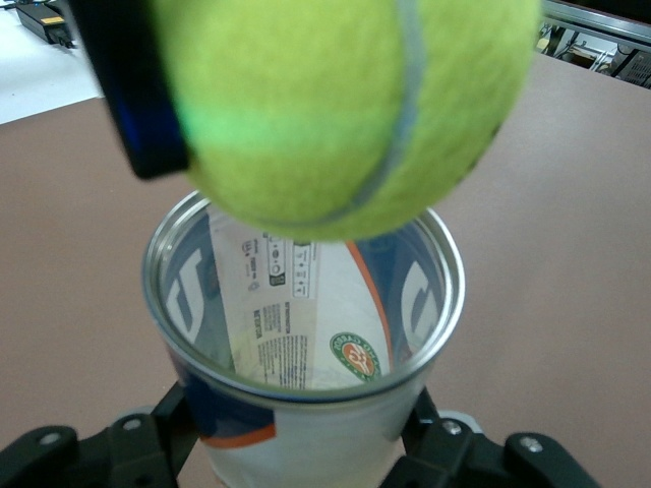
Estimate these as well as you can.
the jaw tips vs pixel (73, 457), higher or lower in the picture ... higher
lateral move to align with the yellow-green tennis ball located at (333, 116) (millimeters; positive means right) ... 11
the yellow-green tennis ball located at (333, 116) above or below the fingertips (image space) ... above
